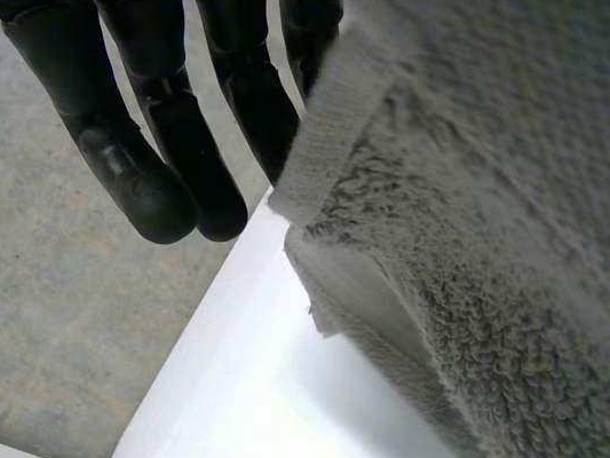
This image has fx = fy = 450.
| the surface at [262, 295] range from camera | 0.440m. |
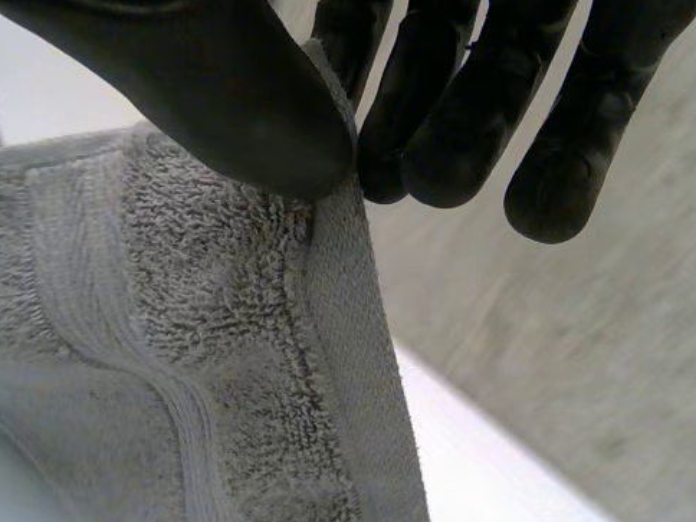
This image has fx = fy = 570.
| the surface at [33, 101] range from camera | 0.772m. |
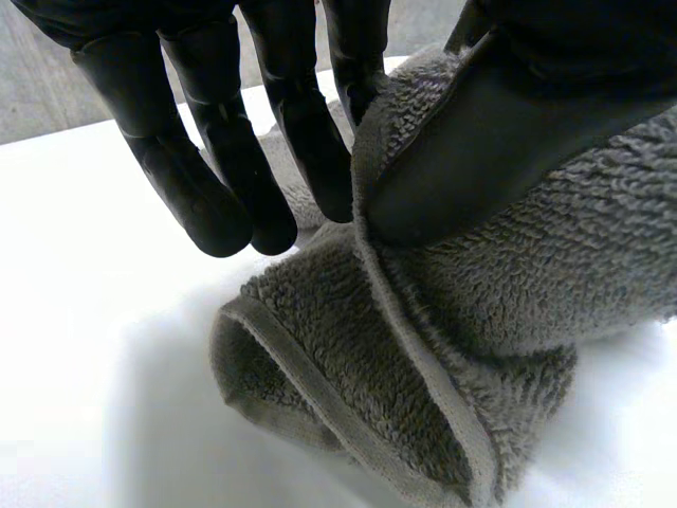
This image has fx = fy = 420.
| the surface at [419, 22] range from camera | 0.924m. |
